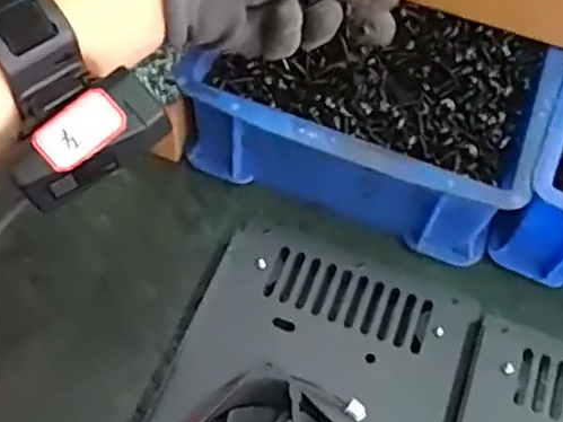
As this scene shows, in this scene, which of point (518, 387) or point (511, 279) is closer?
point (518, 387)

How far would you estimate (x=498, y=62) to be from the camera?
43.1cm

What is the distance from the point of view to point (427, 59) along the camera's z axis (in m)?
0.440

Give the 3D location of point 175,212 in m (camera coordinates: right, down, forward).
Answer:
(-0.067, 0.002, 0.439)

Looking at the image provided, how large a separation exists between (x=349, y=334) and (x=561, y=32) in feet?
0.725

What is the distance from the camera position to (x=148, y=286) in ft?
1.375

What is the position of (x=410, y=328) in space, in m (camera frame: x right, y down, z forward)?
(0.074, 0.068, 0.398)

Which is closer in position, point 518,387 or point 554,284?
point 518,387

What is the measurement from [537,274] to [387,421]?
0.453 ft

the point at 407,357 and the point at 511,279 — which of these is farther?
the point at 511,279

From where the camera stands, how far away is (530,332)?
40.7cm

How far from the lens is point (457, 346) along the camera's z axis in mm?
394

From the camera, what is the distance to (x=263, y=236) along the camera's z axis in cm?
41.9

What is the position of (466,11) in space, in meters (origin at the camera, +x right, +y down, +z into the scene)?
(0.115, -0.123, 0.433)

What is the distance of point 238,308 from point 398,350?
94mm

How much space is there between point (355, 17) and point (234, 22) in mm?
82

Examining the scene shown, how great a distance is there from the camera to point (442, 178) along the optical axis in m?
0.369

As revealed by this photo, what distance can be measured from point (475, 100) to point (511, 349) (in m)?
0.148

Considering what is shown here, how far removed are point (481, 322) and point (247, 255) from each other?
14.2 cm

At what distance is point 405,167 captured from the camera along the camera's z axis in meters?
0.377

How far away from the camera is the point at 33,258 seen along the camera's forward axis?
41.9cm
